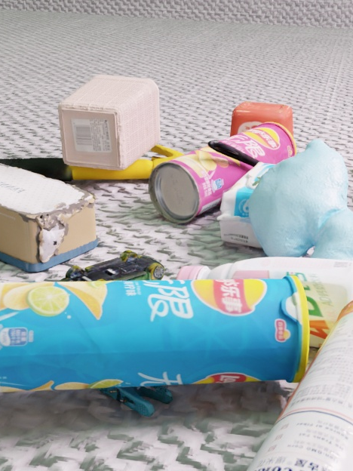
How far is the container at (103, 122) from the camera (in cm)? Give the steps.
Edges: (59, 120), (160, 120)
Physical span parallel to the image plane ≈ 12.2 cm
Span in the image = 160 − 59 = 101 px
Focal length ≈ 690 px
Distance = focal length × physical span ÷ span in the image = 690 × 12.2 ÷ 101 = 83.3 cm
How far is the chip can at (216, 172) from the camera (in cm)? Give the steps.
Edges: (152, 202), (291, 132)
Physical span parallel to the image plane ≈ 18.4 cm
Span in the image = √((291 − 152)² + (202 − 132)²) = 156 px
Distance = focal length × physical span ÷ span in the image = 690 × 18.4 ÷ 156 = 81.4 cm
